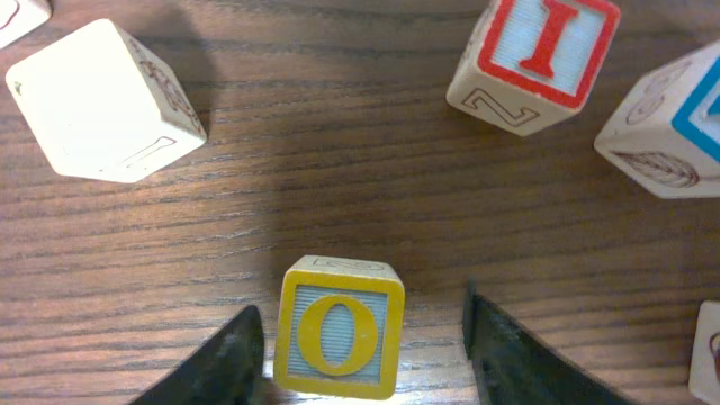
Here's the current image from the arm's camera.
Which way, right or left, should the robot turn its wrist to bring the cube @ [658, 138] to the middle of the picture?
right
If a tool sweeps the cube @ [658, 138] rightward in the camera image, does the cube @ [658, 138] get closer to the block @ [98, 95]?
no
